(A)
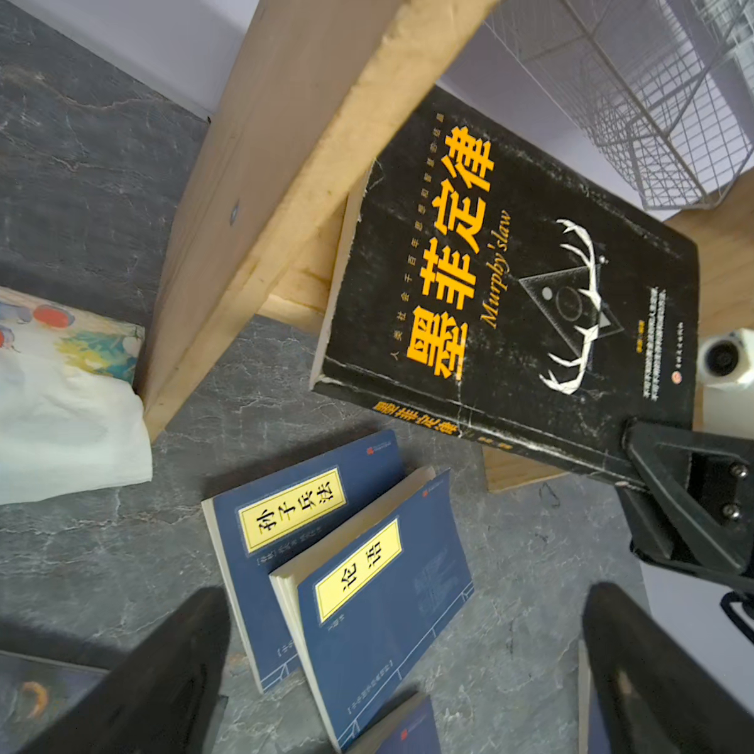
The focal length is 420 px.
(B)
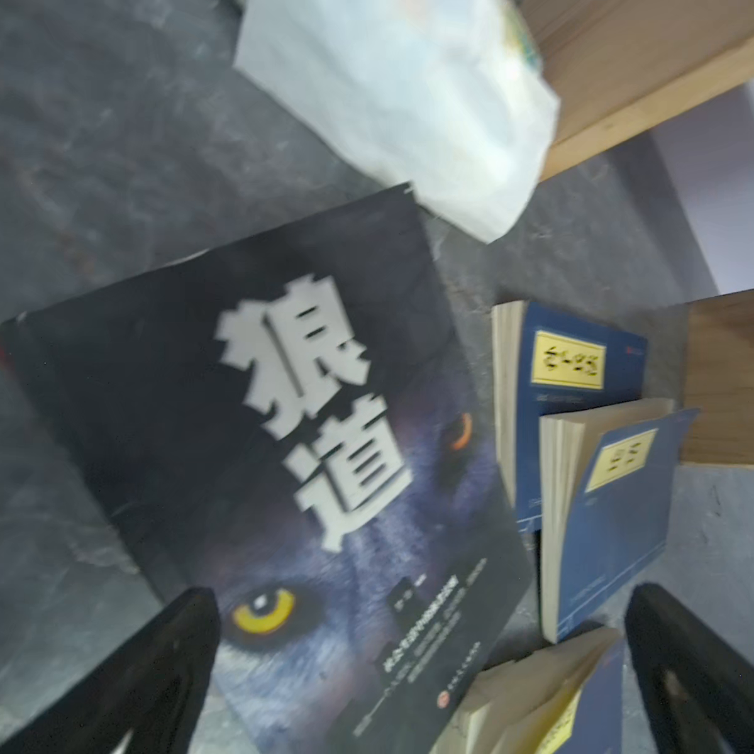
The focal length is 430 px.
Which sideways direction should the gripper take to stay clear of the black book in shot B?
Right.

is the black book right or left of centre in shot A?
Right.

